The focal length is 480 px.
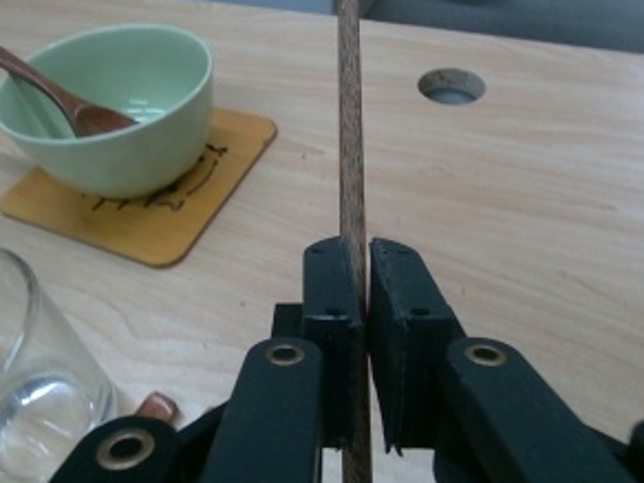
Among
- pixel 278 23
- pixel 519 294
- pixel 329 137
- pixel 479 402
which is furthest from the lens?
pixel 278 23

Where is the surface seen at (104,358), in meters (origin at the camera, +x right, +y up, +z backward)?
(-0.105, -0.056, -0.228)

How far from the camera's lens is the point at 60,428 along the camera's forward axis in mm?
179

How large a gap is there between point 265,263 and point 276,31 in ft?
0.871

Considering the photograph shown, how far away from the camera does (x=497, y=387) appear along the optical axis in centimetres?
6.3

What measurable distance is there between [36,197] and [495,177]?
0.944 feet

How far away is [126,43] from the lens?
0.307 meters

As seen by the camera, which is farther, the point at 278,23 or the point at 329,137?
the point at 278,23

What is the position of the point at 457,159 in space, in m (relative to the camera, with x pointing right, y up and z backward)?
(0.086, 0.052, -0.306)

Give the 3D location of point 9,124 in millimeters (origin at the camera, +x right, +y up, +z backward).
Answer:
(-167, 63, -253)

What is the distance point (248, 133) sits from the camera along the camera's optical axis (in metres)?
0.331

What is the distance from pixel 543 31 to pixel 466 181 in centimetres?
156.2

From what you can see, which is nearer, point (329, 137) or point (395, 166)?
point (395, 166)

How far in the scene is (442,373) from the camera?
7.1 cm

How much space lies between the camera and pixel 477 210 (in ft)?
0.910

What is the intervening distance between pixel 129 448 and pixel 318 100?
330 millimetres

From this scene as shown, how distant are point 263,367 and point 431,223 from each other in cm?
21.9

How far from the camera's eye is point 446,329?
75mm

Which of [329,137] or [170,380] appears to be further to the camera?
[329,137]

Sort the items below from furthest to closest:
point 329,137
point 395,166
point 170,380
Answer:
point 329,137
point 395,166
point 170,380

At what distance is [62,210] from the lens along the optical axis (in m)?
0.291

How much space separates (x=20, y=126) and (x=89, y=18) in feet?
0.888

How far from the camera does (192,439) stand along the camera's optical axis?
6.4cm
